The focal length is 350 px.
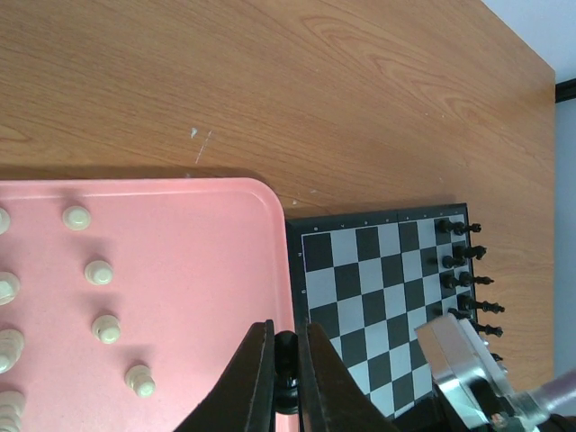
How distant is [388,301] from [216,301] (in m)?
0.181

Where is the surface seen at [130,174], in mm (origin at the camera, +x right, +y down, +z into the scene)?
(-107, -30, 244)

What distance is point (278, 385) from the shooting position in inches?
3.47

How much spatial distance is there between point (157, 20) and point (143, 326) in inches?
8.75

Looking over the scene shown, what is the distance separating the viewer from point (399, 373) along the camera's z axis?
0.360m

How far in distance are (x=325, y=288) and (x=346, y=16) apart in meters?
0.283

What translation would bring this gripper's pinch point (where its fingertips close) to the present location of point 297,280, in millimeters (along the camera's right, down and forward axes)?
(10, 18, 202)

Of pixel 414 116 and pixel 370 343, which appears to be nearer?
pixel 370 343

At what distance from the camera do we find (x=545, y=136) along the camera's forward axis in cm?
64.2

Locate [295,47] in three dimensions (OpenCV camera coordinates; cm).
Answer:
(1.0, -16.1, 33.0)

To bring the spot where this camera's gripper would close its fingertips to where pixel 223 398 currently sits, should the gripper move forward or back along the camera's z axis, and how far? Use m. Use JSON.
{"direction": "back", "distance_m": 0.038}

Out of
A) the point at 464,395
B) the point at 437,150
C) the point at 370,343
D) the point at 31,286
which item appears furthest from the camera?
the point at 437,150

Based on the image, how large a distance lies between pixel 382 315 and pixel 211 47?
292 millimetres

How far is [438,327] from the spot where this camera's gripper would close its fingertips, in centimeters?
12.3

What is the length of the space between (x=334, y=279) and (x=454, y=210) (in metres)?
0.211

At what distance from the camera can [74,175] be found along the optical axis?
0.224 metres

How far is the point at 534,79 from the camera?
0.627m

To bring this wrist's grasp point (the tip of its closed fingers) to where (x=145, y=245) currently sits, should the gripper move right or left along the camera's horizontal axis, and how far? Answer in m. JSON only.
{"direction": "left", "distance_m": 0.097}

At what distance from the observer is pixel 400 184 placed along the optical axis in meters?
0.403

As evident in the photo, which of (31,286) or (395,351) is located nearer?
(31,286)

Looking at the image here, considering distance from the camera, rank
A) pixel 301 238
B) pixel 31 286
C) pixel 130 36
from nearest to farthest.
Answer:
pixel 31 286, pixel 130 36, pixel 301 238

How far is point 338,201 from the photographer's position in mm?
349

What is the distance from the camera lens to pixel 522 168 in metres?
0.580

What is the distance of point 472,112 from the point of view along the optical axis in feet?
1.639

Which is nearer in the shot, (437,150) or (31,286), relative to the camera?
(31,286)

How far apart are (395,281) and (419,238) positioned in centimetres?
6.1

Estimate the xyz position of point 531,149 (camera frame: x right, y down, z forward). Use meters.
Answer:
(0.428, -0.118, 0.604)
